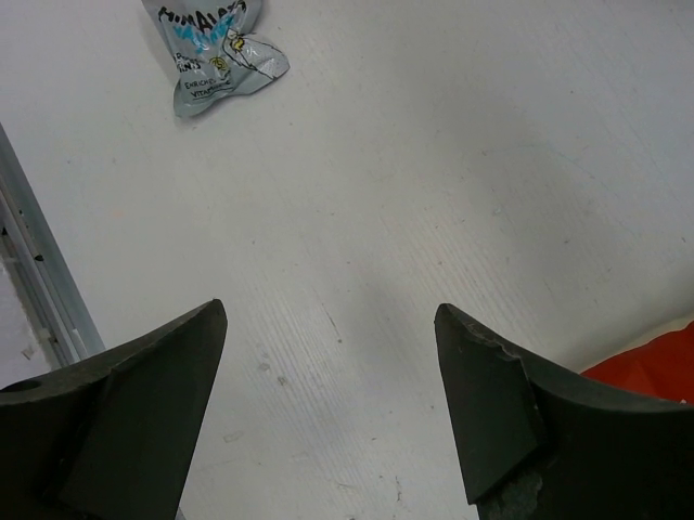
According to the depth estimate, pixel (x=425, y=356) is 27.5 centimetres from the camera.
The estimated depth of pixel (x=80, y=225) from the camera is 31.3 centimetres.
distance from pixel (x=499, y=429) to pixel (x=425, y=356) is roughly 18.9 centimetres
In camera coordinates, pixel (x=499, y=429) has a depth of 8.8 centimetres.
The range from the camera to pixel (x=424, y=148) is 28.3 centimetres.
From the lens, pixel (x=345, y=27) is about 29.5 centimetres away.
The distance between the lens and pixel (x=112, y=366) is 8.8 centimetres.
